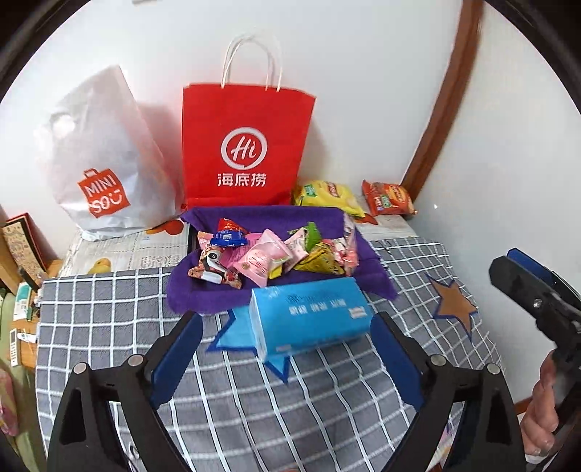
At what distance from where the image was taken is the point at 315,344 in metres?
0.26

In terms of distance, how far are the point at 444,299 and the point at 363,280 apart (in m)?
0.23

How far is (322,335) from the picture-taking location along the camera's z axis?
25.3cm

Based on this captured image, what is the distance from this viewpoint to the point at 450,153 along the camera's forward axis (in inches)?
20.04

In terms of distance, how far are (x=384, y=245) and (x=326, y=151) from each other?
10.99 inches

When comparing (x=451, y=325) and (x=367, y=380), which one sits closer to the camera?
(x=367, y=380)

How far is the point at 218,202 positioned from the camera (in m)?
0.43

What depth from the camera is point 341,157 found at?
0.56m

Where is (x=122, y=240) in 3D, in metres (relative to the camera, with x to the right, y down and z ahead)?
(-0.329, -0.024, 0.360)

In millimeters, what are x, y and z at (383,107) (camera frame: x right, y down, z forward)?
(258, -386, 461)

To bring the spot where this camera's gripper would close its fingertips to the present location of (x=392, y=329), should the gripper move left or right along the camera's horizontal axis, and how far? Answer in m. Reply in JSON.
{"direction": "right", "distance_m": 0.049}

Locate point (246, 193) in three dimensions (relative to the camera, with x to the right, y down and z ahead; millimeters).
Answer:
(-82, -118, 436)

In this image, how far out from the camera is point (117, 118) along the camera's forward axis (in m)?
0.21

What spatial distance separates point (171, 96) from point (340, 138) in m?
0.41

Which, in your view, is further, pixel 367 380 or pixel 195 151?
pixel 195 151

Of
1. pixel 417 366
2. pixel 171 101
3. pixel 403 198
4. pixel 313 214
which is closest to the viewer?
pixel 417 366

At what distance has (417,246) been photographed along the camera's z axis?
1.706 ft

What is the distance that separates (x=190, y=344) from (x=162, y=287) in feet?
0.85

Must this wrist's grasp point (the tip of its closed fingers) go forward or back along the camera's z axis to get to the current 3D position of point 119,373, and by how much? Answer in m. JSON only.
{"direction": "back", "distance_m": 0.076}

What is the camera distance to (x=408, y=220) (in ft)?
2.41

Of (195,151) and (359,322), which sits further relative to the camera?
(195,151)

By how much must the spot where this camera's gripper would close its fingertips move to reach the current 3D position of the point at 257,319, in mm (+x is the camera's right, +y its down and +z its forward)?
(-35, 47, 131)

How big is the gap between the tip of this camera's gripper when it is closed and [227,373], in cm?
17.9

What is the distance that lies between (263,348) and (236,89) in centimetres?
37.8

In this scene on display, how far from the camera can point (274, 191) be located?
44.9 centimetres

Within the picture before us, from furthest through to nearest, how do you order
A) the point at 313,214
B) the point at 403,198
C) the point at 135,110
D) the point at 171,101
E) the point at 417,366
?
the point at 403,198 > the point at 313,214 > the point at 171,101 > the point at 135,110 > the point at 417,366
